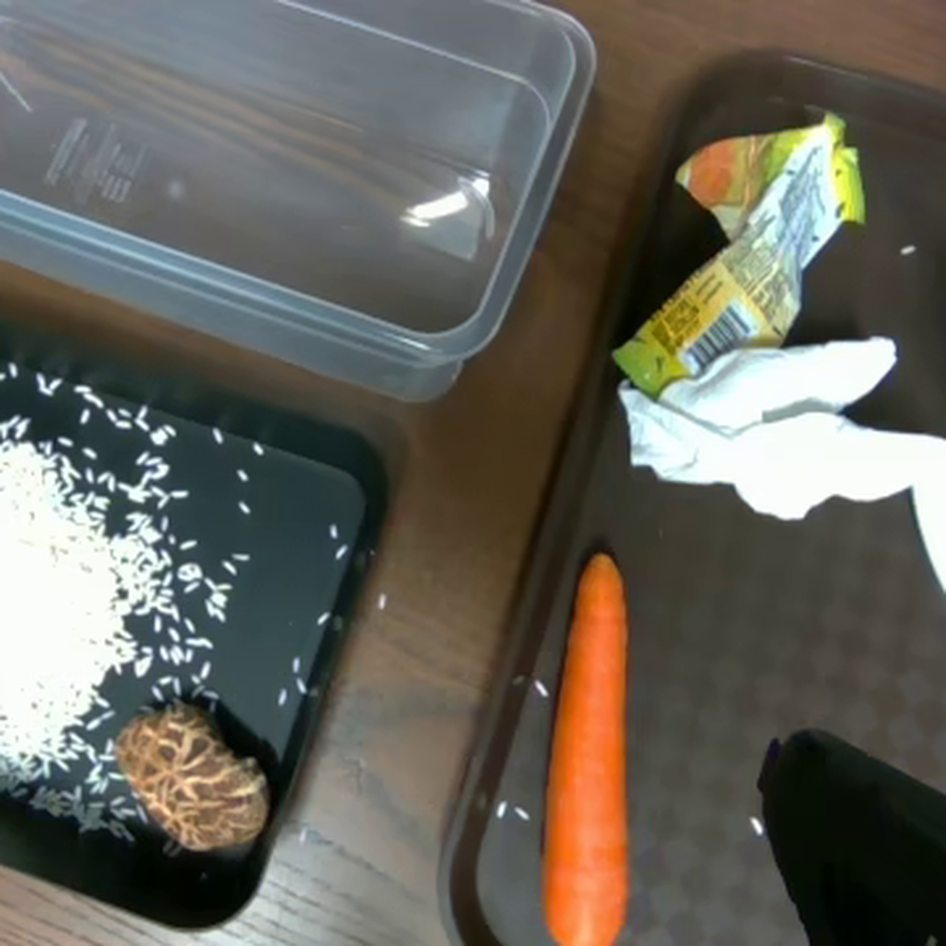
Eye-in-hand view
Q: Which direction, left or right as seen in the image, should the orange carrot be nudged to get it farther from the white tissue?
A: left
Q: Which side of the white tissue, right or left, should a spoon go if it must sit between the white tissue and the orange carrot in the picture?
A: left
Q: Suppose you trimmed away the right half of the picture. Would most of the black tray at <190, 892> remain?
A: yes
